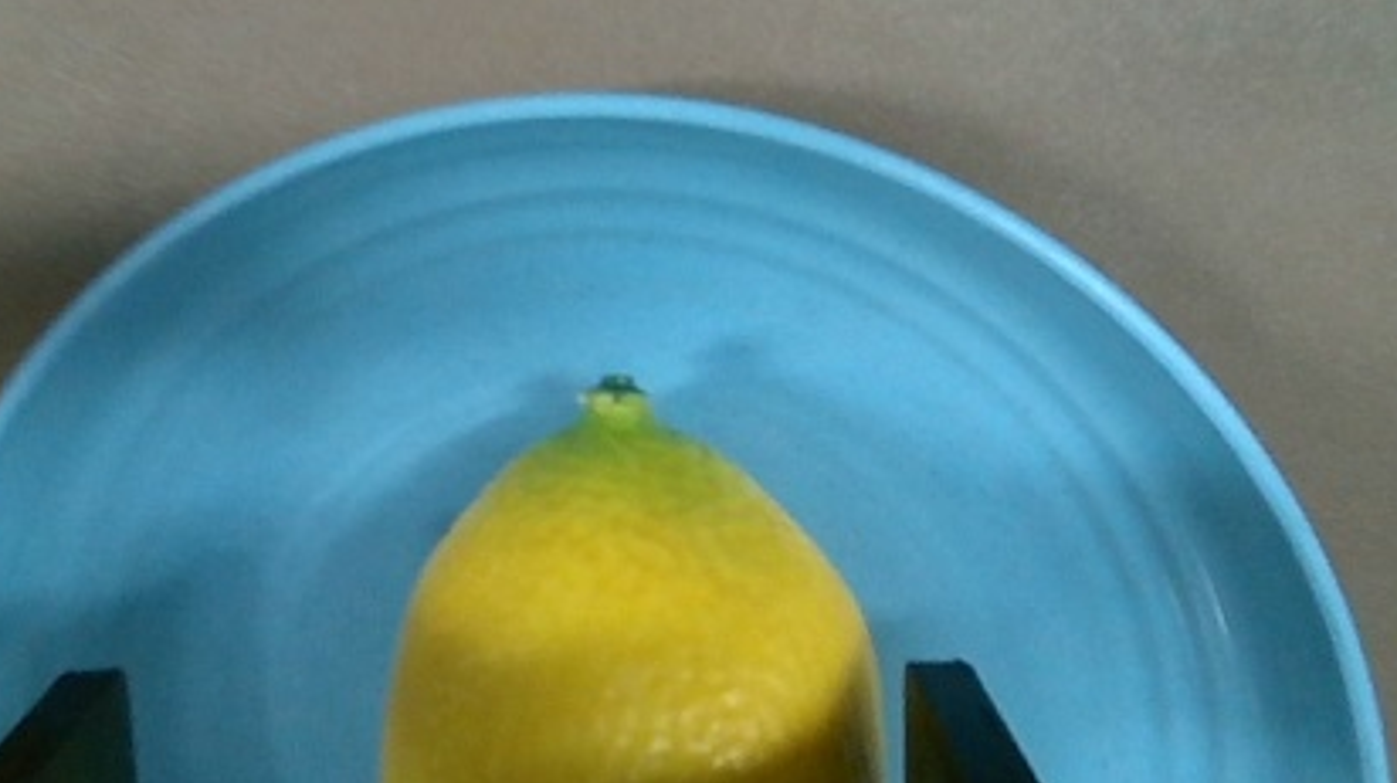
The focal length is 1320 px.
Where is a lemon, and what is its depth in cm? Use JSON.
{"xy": [635, 693], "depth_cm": 13.5}
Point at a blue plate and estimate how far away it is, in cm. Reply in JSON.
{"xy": [205, 489], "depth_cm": 19.0}
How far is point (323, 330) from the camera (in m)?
0.187
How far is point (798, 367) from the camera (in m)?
0.180
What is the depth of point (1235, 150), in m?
0.178
